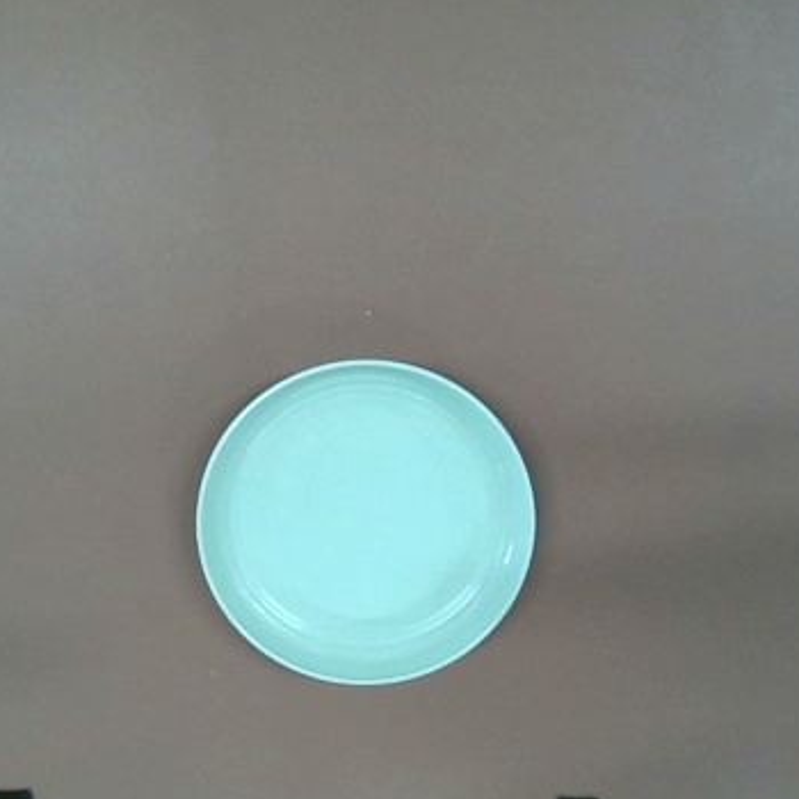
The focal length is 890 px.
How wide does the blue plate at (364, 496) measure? 20.1 centimetres
